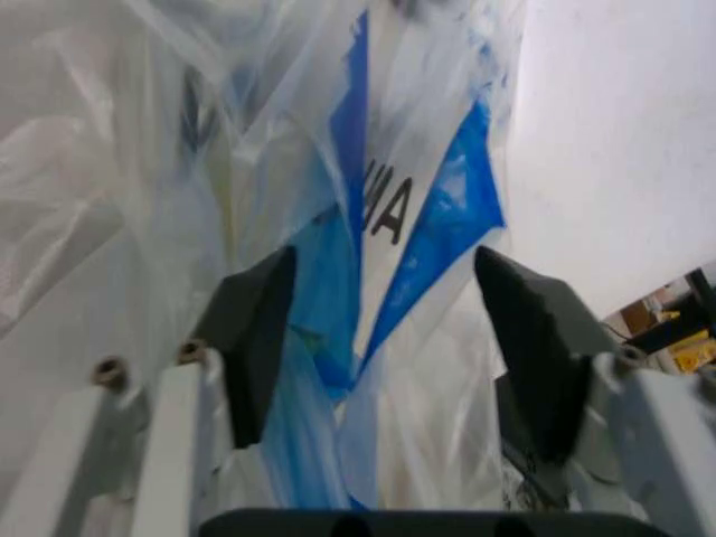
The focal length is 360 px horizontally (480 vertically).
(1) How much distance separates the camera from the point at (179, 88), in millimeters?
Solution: 183 millimeters
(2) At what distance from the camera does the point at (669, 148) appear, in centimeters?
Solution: 31 centimeters
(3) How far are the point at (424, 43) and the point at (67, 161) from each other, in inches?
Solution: 8 inches
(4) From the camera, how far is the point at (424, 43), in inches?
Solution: 8 inches
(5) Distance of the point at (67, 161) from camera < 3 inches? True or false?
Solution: false
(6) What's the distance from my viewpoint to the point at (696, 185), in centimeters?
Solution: 34 centimeters
